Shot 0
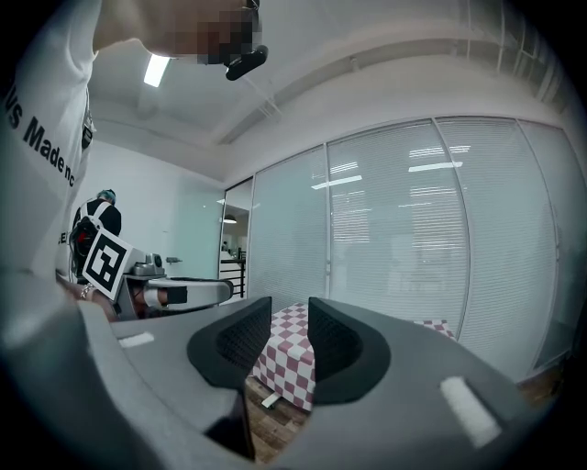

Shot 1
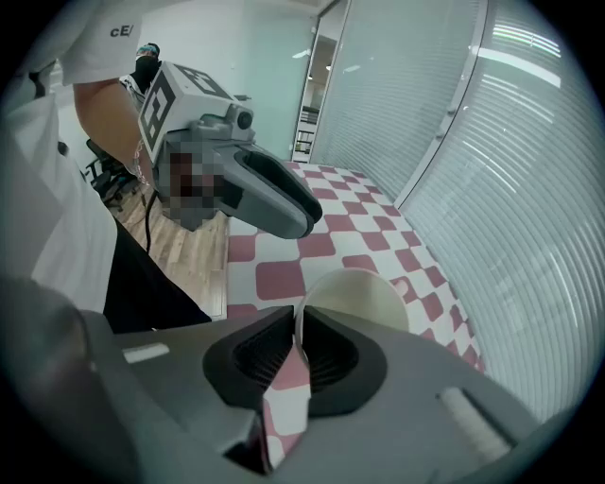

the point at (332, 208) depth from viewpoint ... 42 centimetres.
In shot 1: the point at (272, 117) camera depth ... 165 centimetres.
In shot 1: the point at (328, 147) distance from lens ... 102 centimetres.
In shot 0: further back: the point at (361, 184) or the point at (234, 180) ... The point at (234, 180).
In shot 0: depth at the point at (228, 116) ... 190 centimetres.
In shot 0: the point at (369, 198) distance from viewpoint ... 105 centimetres.
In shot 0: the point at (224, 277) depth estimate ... 273 centimetres.
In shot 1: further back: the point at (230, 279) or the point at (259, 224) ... The point at (230, 279).
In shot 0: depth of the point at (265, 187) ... 179 centimetres.
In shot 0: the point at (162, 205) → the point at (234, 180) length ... 126 centimetres.
